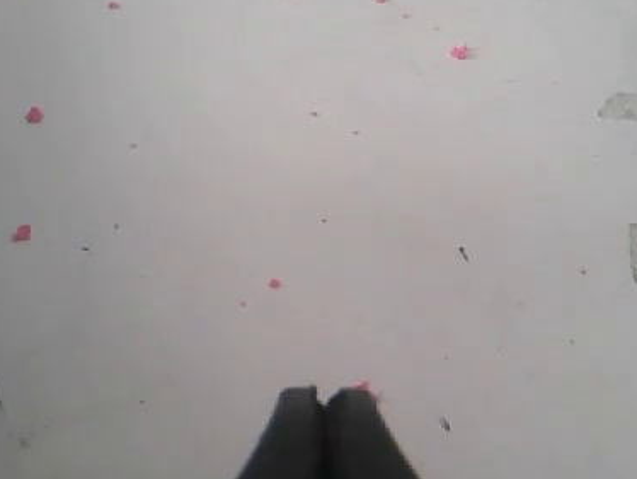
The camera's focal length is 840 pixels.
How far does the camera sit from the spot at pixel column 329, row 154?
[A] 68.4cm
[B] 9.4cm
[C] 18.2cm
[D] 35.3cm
D
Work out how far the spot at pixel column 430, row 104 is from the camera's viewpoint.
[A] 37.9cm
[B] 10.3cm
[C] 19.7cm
A
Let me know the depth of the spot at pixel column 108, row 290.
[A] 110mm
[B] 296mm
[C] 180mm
B
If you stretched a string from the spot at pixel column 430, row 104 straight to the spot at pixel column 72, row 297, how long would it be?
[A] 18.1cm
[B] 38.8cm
A
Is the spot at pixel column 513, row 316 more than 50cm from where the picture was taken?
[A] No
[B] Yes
A
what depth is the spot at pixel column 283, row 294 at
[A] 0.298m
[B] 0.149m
A
